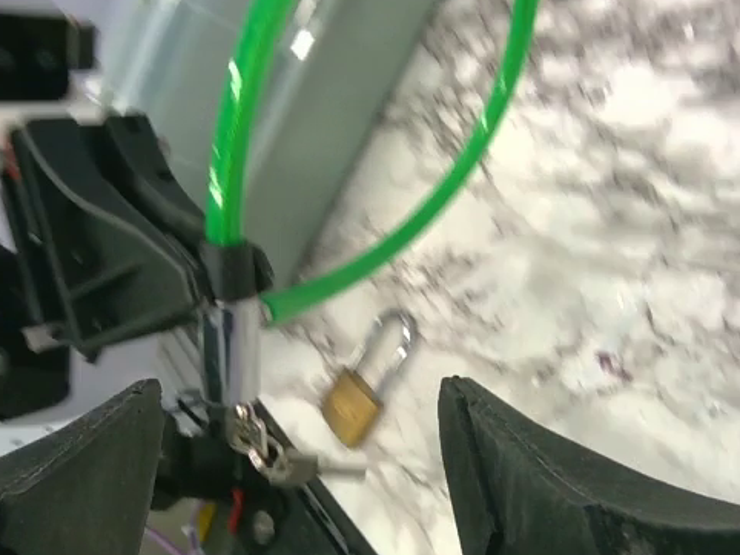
> i need the depth for point (409, 212)
Answer in mm. Just the number.
511
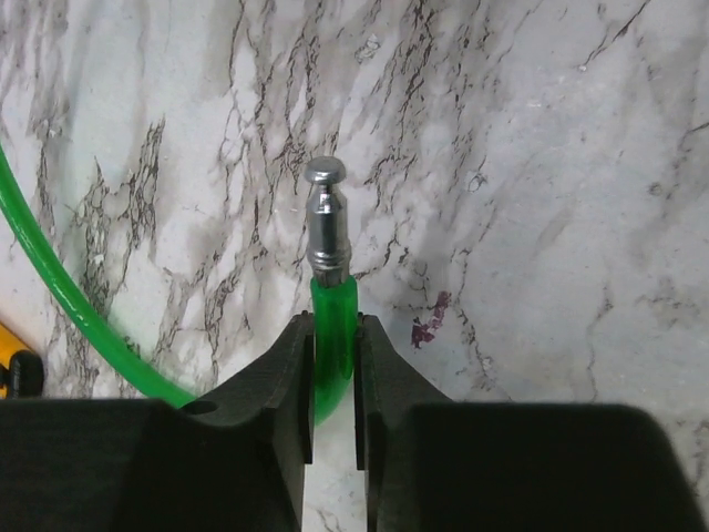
> i need the depth for the bare metal pin near (327, 222)
Answer in mm. Just the number.
100
